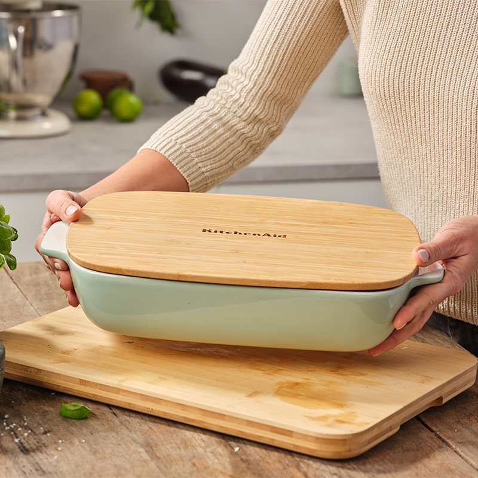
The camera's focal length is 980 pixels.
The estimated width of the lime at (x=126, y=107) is 6.2 centimetres.
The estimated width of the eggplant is 9.3 centimetres.
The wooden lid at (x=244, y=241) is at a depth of 85.7 centimetres.
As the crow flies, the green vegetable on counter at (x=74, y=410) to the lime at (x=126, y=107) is 137.3 centimetres.
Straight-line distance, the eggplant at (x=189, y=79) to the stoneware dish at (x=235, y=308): 148.4 centimetres.
